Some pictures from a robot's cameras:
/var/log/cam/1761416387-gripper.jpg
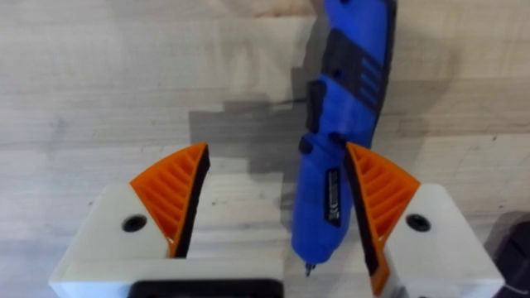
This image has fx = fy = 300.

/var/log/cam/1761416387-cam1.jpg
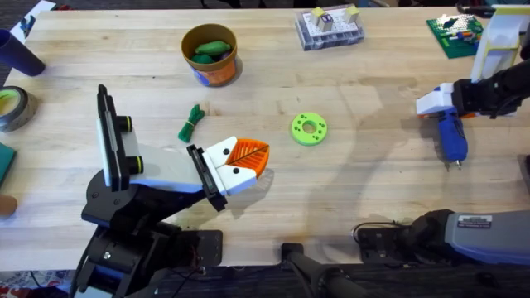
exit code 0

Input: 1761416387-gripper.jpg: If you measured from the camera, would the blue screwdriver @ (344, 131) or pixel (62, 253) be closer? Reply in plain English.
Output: Looking at the blue screwdriver @ (344, 131) and pixel (62, 253), what sits nearer the lens is the blue screwdriver @ (344, 131).
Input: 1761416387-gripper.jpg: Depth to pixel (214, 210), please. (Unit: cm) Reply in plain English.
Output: In camera coordinates, pixel (214, 210) has a depth of 26.7 centimetres.
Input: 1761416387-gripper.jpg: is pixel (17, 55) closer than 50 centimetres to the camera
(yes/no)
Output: yes
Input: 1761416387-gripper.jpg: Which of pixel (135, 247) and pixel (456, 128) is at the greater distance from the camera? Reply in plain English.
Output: Seen from the camera, of pixel (135, 247) and pixel (456, 128) the further one is pixel (456, 128).
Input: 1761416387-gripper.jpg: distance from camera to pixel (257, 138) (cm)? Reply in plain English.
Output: The distance between the lens and pixel (257, 138) is 24.0 centimetres.
